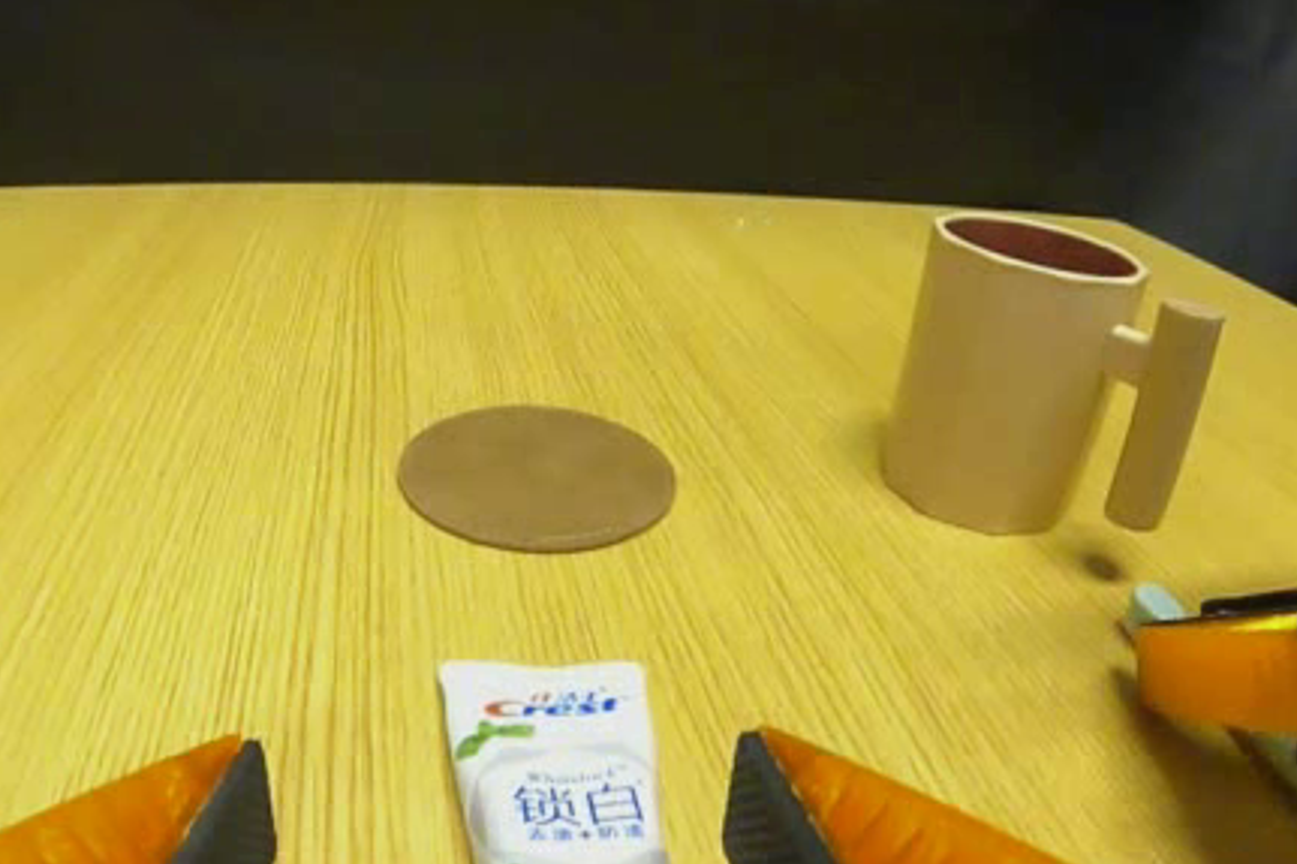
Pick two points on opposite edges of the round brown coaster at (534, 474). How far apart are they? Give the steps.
Real span ≈ 9.2 cm
Edges: (398, 478), (675, 478)
Apparent span = 675 - 398 = 277 px
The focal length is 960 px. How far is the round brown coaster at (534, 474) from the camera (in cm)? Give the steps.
Depth = focal length × real span / apparent span = 960 × 9.2 / 277 = 31.9 cm
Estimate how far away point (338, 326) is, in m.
0.435
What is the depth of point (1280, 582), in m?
0.257
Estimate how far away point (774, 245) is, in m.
0.586
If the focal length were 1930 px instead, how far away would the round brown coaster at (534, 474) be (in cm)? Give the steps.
Depth = focal length × real span / apparent span = 1930 × 9.2 / 277 = 64.1 cm
